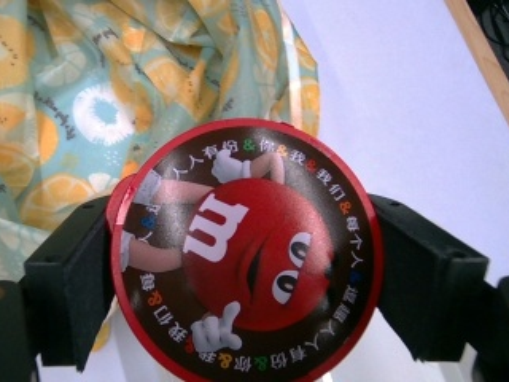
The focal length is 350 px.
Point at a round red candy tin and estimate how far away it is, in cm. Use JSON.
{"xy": [247, 242], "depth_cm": 7.0}
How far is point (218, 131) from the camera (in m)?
0.074
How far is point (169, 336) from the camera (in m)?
0.068
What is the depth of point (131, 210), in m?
0.070
